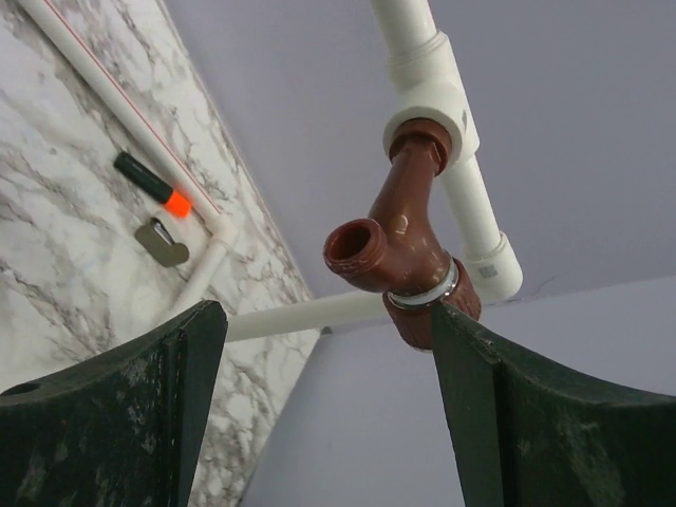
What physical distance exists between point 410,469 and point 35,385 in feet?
1.730

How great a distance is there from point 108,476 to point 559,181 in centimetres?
63.1

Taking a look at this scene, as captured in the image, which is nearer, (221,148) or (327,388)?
(221,148)

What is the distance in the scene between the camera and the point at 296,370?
0.702 meters

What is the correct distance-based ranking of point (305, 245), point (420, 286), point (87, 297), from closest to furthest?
1. point (420, 286)
2. point (87, 297)
3. point (305, 245)

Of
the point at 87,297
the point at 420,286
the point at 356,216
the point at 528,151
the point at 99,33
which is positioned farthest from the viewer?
the point at 356,216

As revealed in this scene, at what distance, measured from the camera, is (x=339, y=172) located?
67.2 cm

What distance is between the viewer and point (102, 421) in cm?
7.4

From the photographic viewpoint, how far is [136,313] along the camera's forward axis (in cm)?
45.9

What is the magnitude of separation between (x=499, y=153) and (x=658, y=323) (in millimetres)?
312

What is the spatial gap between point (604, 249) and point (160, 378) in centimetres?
67.3

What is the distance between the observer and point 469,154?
0.216 m

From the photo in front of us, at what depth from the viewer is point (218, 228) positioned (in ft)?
1.872

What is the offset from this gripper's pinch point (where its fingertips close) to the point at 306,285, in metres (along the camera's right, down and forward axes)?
(-0.060, 0.037, 0.647)

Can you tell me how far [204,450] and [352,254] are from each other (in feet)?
1.538

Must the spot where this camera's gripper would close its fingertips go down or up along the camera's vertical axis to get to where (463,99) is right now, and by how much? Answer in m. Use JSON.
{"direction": "up", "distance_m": 0.094}

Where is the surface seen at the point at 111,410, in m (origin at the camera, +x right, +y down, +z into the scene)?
(-0.043, 0.029, 0.077)

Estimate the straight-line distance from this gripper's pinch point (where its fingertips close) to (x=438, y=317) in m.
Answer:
0.040

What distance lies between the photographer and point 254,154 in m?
0.699

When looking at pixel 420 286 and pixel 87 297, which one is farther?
pixel 87 297

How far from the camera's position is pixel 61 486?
0.067 meters

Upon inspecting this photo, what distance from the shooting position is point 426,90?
18.8cm

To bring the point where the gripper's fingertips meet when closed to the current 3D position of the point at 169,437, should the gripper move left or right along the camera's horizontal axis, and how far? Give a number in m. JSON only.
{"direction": "left", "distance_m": 0.037}

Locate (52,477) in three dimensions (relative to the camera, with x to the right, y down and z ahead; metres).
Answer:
(-0.045, 0.034, 0.064)

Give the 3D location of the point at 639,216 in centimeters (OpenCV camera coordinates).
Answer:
(41.6, -5.6, 57.1)

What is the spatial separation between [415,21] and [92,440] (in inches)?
7.38

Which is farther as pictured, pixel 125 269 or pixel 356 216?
pixel 356 216
